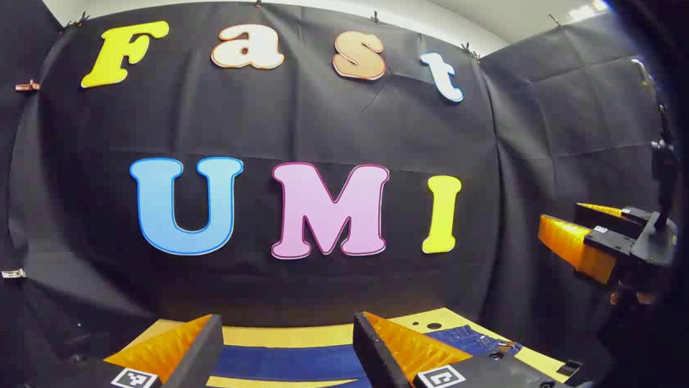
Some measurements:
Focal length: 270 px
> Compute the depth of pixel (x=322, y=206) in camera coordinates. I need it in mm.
It's 815 mm away.
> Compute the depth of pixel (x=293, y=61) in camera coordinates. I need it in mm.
It's 802 mm away.
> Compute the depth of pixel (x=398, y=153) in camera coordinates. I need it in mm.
It's 902 mm away.
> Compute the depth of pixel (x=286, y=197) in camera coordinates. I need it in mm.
It's 785 mm away.
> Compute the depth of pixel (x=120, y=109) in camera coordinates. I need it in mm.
It's 587 mm away.
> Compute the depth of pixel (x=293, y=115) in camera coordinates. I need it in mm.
It's 797 mm away.
